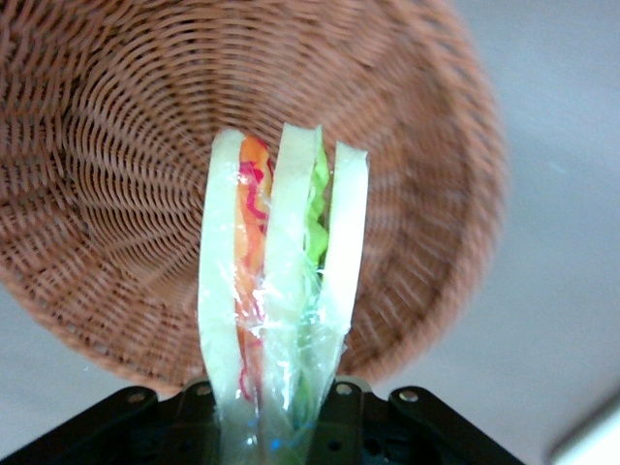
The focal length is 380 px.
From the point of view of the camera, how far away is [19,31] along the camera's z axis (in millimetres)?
177

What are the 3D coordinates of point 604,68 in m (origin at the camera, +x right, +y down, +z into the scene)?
(0.159, -0.093, 0.205)

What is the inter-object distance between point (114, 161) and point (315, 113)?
0.413ft

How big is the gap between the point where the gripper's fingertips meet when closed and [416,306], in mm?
105

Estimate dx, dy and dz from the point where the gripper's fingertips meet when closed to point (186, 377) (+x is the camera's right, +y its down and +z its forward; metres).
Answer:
(-0.080, 0.050, 0.110)

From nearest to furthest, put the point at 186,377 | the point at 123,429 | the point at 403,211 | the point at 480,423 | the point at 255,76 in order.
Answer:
the point at 123,429 < the point at 255,76 < the point at 403,211 < the point at 186,377 < the point at 480,423

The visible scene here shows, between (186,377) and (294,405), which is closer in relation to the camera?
(294,405)

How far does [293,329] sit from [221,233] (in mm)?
34

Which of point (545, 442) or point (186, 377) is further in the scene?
point (545, 442)

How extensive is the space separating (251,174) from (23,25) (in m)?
0.154

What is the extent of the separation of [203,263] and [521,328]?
0.279 metres

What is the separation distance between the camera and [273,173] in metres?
0.117

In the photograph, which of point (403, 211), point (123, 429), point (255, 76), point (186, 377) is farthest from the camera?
point (186, 377)

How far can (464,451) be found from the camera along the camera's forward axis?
88 mm

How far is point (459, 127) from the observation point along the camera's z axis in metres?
0.175

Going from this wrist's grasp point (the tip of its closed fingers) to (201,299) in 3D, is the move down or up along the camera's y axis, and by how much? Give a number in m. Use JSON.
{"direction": "up", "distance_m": 0.035}

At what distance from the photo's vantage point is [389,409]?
0.111m

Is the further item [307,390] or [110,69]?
[110,69]

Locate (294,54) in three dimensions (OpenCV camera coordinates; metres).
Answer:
(-0.010, -0.097, 0.198)

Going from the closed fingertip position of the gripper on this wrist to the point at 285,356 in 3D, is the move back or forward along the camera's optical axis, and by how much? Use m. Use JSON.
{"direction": "back", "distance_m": 0.059}

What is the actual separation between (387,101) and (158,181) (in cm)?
14.6

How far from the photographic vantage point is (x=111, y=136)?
22.2cm

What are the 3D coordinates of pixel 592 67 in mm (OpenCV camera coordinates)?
(153, -93, 205)

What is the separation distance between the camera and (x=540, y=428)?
35.3 cm

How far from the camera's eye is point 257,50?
0.197m

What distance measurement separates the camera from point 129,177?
0.769ft

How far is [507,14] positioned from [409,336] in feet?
0.617
